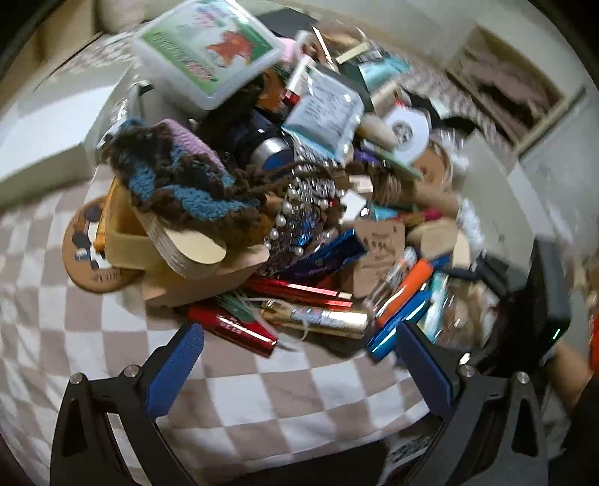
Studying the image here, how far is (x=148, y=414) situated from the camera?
47 mm

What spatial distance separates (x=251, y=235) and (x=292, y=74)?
0.616ft

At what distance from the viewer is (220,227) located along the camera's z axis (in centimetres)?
11.9

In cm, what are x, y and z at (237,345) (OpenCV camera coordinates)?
(-4.4, 6.5, 15.6)

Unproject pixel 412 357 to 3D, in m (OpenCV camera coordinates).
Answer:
(0.051, 0.044, 0.086)

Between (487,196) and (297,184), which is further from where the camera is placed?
(487,196)

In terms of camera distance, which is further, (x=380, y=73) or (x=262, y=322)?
(x=380, y=73)

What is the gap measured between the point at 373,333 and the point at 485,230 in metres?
0.303

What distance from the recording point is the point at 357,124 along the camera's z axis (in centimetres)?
20.4

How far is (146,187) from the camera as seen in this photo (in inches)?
3.70

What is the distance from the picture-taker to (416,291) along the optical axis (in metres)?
0.202

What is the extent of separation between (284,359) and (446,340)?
0.580 feet

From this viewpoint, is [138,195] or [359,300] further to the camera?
[359,300]

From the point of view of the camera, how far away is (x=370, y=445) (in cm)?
15.1

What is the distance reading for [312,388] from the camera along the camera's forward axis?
0.156m

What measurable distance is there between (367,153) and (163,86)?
0.686 feet

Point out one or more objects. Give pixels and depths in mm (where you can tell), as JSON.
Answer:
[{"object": "green label", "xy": [210, 49]}, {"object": "red tube", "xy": [232, 329], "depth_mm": 155}, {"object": "crocheted pouch", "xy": [180, 180], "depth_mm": 101}, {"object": "gold tube", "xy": [330, 318], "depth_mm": 163}, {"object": "flat white box", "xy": [37, 150]}, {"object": "checkered cloth", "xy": [94, 318]}]

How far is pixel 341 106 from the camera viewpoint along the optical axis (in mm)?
192
